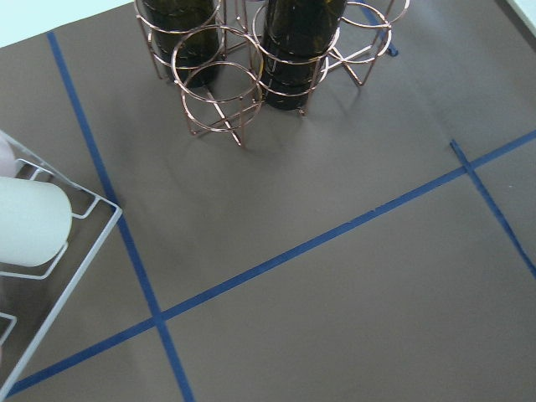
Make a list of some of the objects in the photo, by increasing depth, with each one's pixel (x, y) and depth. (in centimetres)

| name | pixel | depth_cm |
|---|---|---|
| white cup | [36, 216] | 31.1 |
| dark green glass bottle | [302, 31] | 35.1 |
| dark green glass bottle | [175, 15] | 38.3 |
| white wire rack | [31, 299] | 40.5 |

